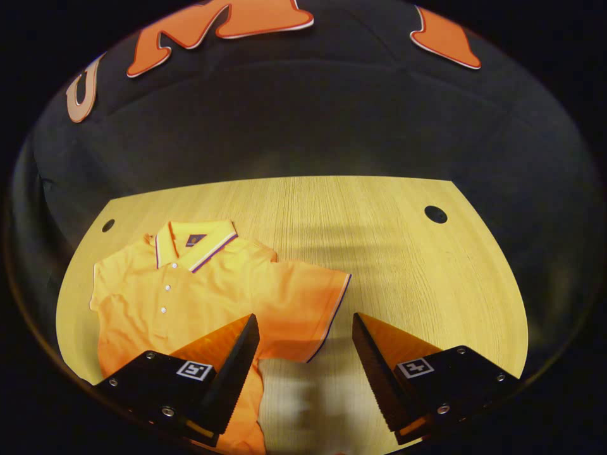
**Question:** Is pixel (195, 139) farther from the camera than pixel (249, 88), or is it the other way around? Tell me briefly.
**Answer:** Comparing how far pixel (195, 139) and pixel (249, 88) are from the camera, the farther is pixel (195, 139).

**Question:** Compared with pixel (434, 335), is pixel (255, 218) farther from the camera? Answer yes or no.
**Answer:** Yes.

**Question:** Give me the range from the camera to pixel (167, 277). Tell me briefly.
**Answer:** Pixel (167, 277) lies at roughly 26.6 centimetres from the camera.

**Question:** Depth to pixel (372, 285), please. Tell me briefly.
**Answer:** Seen from the camera, pixel (372, 285) lies at a depth of 25.3 centimetres.

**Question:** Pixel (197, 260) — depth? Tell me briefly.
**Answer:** The depth of pixel (197, 260) is 29.0 centimetres.

